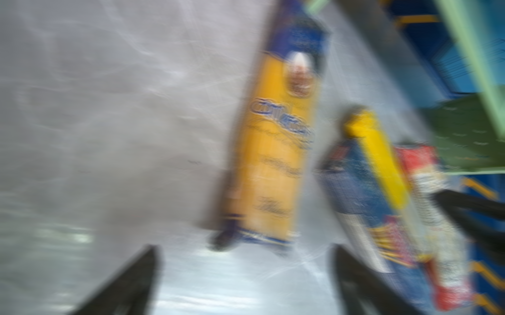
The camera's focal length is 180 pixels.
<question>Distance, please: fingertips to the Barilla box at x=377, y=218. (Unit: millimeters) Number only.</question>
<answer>207</answer>
